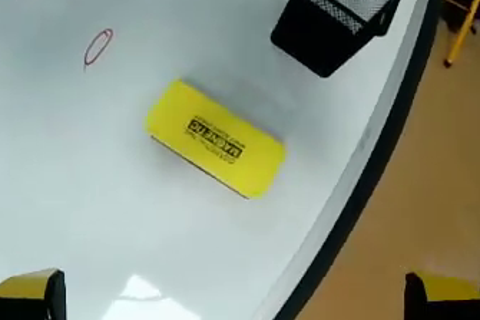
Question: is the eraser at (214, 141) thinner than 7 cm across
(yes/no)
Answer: Yes.

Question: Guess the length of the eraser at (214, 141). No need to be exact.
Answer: 11 cm, roughly.

